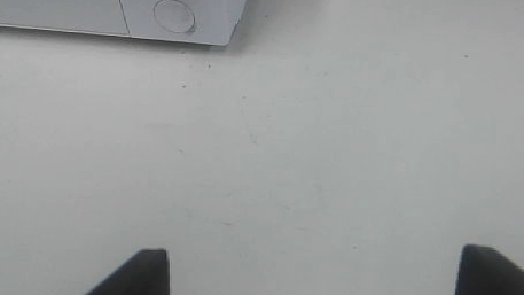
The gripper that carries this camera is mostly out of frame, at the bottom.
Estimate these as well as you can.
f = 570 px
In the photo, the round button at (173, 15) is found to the left of the gripper.
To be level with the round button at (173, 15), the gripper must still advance 0.41 m.
